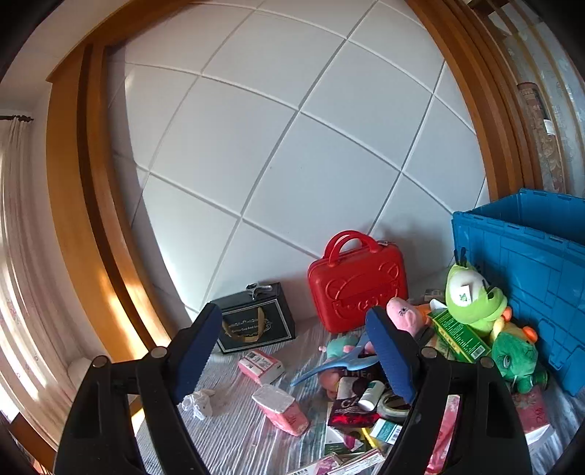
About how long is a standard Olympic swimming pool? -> An Olympic swimming pool is 50 metres long.
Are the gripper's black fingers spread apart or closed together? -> The gripper is open, with its fingers spread apart.
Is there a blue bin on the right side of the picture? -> Yes, there is a large blue bin on the right.
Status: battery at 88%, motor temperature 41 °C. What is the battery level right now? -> The battery is at 88%.
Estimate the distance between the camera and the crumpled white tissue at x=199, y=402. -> The crumpled white tissue at x=199, y=402 sits about 47.1 centimetres away.
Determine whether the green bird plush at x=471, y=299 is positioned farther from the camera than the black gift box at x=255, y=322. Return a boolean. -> false
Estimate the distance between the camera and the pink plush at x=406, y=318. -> The depth is 44.1 centimetres.
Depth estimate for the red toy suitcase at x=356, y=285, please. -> That's 61.2 centimetres.
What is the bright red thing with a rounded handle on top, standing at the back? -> It is a small red case that looks like a toy suitcase.
